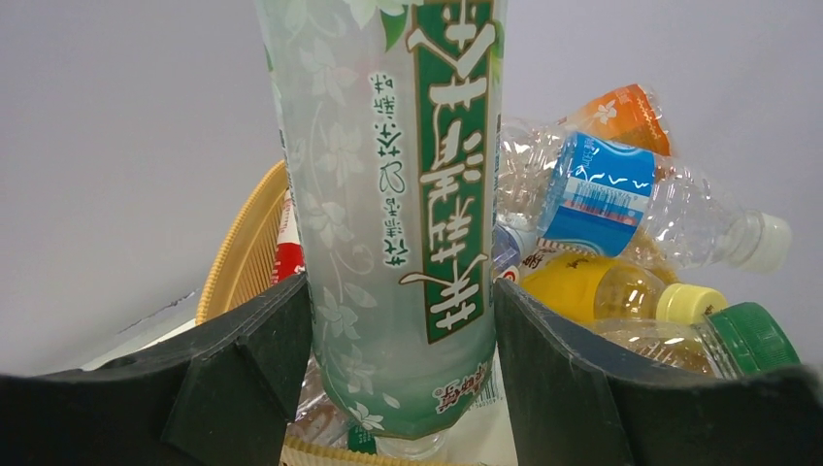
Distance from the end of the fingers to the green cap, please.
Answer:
128 mm
